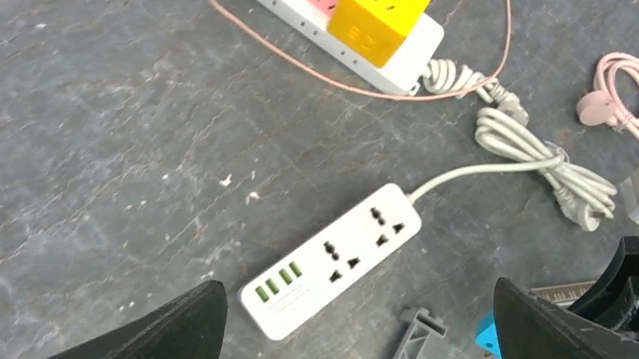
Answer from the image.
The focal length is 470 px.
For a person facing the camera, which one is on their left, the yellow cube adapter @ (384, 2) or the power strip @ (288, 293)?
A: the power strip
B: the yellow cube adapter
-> B
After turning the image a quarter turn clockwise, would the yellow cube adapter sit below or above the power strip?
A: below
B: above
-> A
